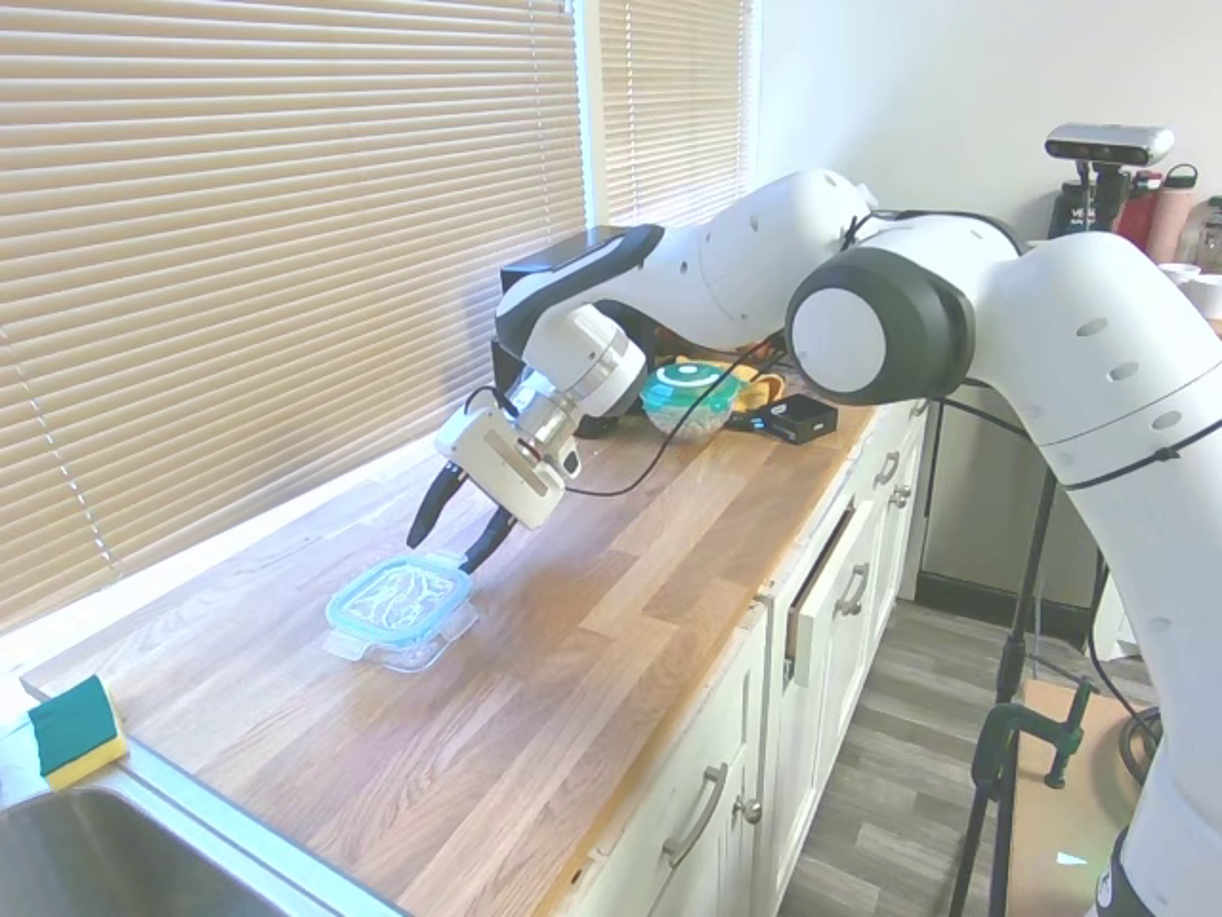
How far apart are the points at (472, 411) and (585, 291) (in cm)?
19.9
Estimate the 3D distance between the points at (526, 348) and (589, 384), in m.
0.08
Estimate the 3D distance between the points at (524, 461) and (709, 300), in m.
0.35
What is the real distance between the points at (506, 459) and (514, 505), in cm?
6.3
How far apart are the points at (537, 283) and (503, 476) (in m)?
0.23
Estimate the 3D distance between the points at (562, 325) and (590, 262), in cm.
9.1
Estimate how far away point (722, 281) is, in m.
0.61
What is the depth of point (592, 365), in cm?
79.3
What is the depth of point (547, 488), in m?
0.93
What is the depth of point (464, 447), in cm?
81.7
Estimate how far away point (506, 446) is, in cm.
86.4
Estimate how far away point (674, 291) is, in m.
0.64
